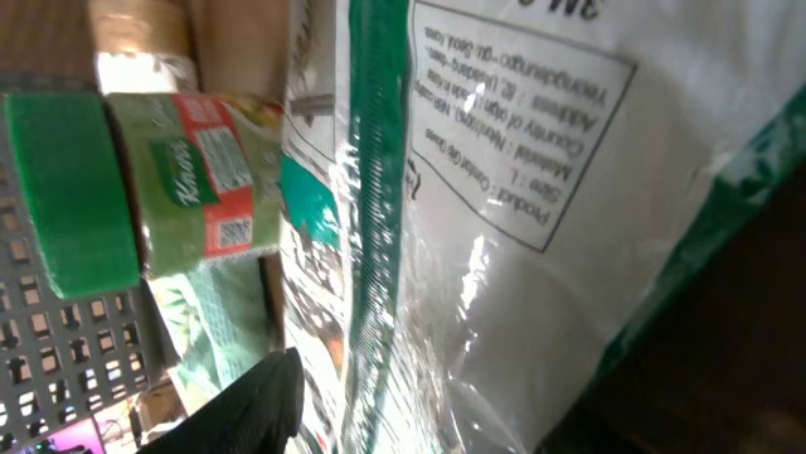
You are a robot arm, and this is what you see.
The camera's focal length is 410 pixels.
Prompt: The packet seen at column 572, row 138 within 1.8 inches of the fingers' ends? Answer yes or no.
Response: no

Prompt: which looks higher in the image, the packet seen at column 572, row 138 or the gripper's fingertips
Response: the packet seen at column 572, row 138

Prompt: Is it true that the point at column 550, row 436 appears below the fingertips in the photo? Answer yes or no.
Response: yes

